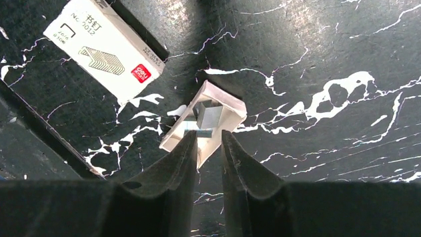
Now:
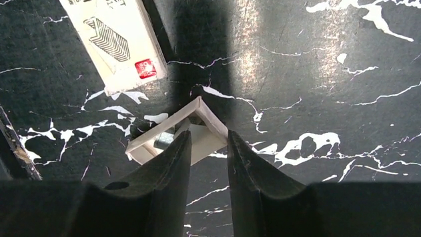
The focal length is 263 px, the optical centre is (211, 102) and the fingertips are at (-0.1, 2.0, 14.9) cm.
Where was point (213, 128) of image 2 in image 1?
[227, 107]
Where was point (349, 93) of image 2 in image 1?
[362, 23]
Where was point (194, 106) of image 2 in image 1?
[200, 92]
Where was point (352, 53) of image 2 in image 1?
out of view
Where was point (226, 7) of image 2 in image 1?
out of view
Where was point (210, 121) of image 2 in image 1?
[221, 102]
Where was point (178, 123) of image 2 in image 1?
[195, 111]
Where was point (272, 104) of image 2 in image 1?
[279, 64]
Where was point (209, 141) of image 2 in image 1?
[231, 119]
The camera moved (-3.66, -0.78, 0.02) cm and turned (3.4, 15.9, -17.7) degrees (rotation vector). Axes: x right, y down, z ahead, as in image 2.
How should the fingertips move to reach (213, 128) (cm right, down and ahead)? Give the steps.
Match in image 1: (227, 107)
Lens distortion: small
With the camera's turn undone = (227, 107) rotated by (-3.4, -15.9, 17.7) degrees = (149, 116)
Disparity in x = 149 - 213 = -64 px
Pixels from centre = 149 - 211 = -62 px
Depth = (focal length × move right - pixels from centre × move ahead) / disparity = (263 × (-3.66) - (-62) × 0.02) / (-64) = (-962.58 - (-1.24)) / (-64) = -961.34 / (-64) = 15.0 cm
Right of the camera = (x - centre x) × depth / focal length = (213 - 211) × 15.0 / 263 = 0.1 cm
Down from the camera = (y - centre y) × depth / focal length = (128 - 102) × 15.0 / 263 = 1.5 cm
Offset = (right, down, depth) - fingertips = (0.1, 1.5, 15.0) - (-0.1, 2.0, 14.9) = (0.2, -0.5, 0.1) cm
Between the fingers? yes
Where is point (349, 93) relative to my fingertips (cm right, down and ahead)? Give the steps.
Match in image 1: (362, 23)
Lens distortion: small
With the camera's turn undone = (362, 23) rotated by (-3.4, -15.9, 17.7) degrees = (288, 80)
Disparity in x = 288 - 349 = -61 px
Pixels from centre = 288 - 211 = 77 px
Depth = (focal length × move right - pixels from centre × move ahead) / disparity = (263 × (-3.66) - 77 × 0.02) / (-61) = (-962.58 - 1.54) / (-61) = -964.12 / (-61) = 15.8 cm
Right of the camera = (x - centre x) × depth / focal length = (349 - 211) × 15.8 / 263 = 8.3 cm
Down from the camera = (y - centre y) × depth / focal length = (93 - 102) × 15.8 / 263 = -0.5 cm
Offset = (right, down, depth) - fingertips = (8.3, -0.5, 15.8) - (-0.1, 2.0, 14.9) = (8.4, -2.5, 0.9) cm
Between the fingers? no
